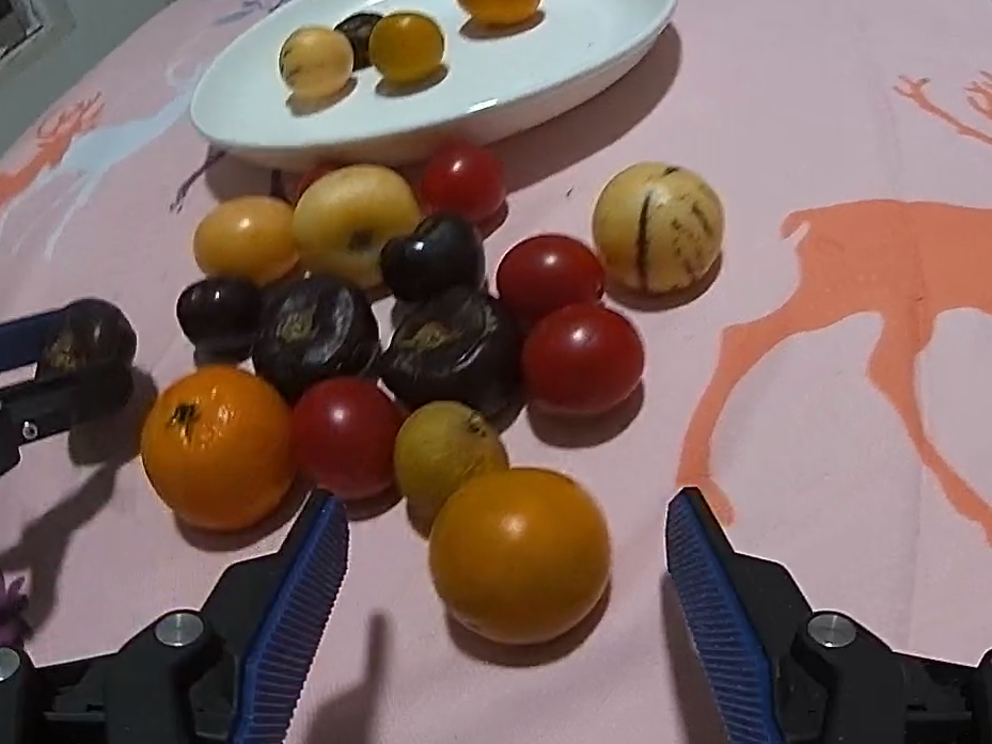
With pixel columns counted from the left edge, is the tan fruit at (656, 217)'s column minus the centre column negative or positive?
positive
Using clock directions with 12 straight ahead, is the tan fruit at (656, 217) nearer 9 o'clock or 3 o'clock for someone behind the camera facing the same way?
3 o'clock
